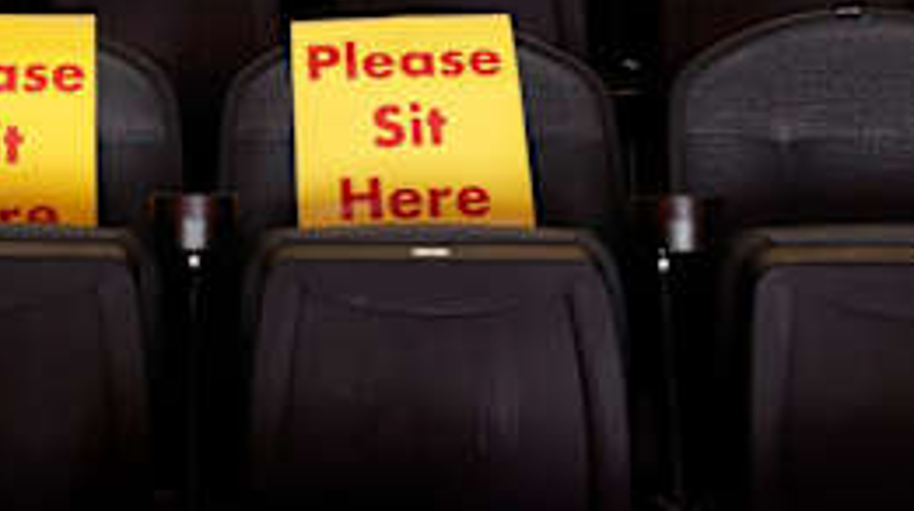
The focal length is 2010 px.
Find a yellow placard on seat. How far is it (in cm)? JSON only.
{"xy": [407, 124], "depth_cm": 261.0}
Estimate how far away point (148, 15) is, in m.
3.124
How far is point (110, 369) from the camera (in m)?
2.321
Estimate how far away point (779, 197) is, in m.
2.661
